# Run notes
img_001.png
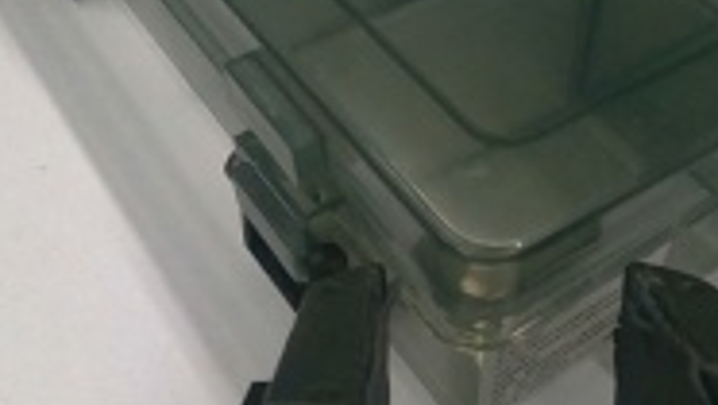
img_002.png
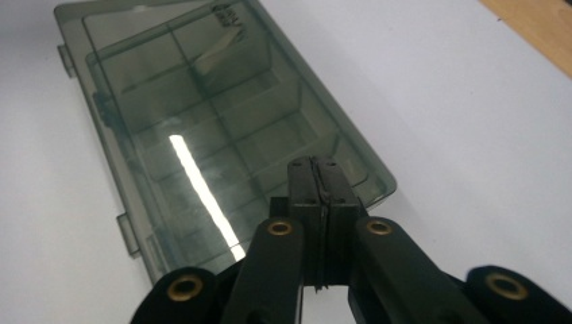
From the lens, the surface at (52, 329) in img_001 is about one hundred fifty millimetres away.
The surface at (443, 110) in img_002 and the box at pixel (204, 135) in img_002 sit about one hundred ninety-three millimetres from each other.
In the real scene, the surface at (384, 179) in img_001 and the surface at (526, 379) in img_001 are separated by forty-six millimetres, point to point.
